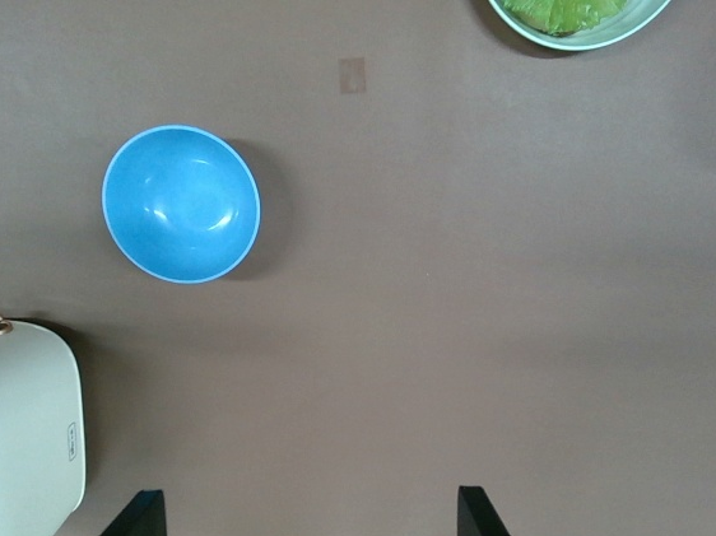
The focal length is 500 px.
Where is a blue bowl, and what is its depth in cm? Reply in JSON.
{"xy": [179, 194], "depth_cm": 46.6}
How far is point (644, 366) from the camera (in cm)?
54.1
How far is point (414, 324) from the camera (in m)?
0.520
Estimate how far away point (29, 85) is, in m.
0.447
